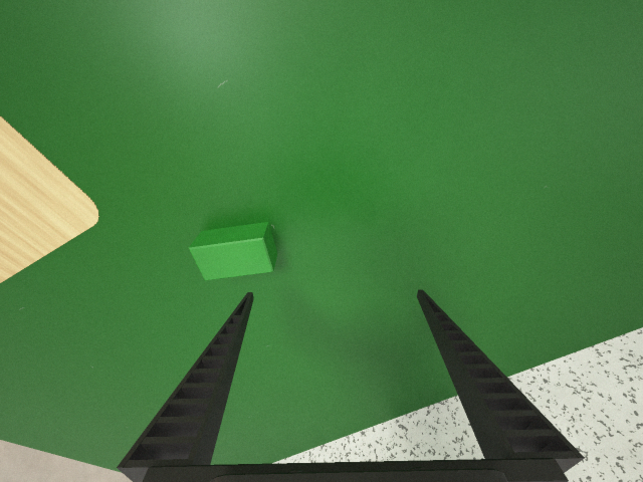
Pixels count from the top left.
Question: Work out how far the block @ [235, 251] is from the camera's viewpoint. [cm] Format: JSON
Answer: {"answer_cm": 16.0}

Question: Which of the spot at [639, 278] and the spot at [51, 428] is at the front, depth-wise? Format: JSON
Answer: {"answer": "spot at [639, 278]"}

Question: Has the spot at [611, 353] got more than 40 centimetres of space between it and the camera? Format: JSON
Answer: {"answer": false}

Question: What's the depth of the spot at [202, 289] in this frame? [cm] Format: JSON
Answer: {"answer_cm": 20.7}

